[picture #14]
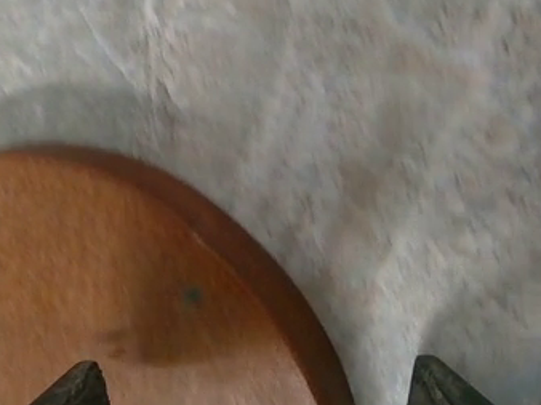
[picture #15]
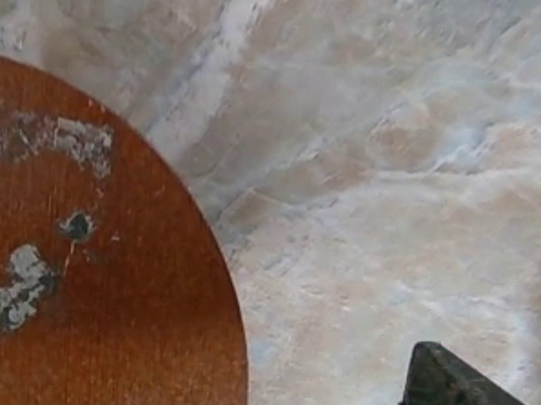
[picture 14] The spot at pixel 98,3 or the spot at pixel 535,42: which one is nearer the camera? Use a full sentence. Between the spot at pixel 98,3 and the spot at pixel 535,42, the one more in the foreground is the spot at pixel 535,42.
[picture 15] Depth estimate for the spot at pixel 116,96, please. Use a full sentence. Seen from the camera, the spot at pixel 116,96 lies at a depth of 11.9 centimeters.
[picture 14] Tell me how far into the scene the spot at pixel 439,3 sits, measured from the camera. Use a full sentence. In camera coordinates, the spot at pixel 439,3 has a depth of 8.1 centimeters.
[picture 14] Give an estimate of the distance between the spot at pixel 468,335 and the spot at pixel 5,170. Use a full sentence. The spot at pixel 468,335 and the spot at pixel 5,170 sit about 7.7 centimeters from each other.
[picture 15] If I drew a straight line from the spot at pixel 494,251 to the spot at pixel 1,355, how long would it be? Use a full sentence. As the crow flies, the spot at pixel 494,251 to the spot at pixel 1,355 is 8.7 centimeters.
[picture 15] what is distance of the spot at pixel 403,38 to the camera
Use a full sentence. Looking through the camera, the spot at pixel 403,38 is about 12.6 centimeters away.
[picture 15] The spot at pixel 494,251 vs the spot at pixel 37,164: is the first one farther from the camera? Yep
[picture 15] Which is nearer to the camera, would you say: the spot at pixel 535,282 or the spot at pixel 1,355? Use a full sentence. When the spot at pixel 535,282 and the spot at pixel 1,355 are compared by distance to the camera, the closer is the spot at pixel 1,355.
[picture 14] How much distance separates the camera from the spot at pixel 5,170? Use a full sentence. The camera is separated from the spot at pixel 5,170 by 10.2 centimeters.
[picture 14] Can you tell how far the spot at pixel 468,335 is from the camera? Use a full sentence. Along the camera's viewing axis, the spot at pixel 468,335 is 9.3 centimeters out.
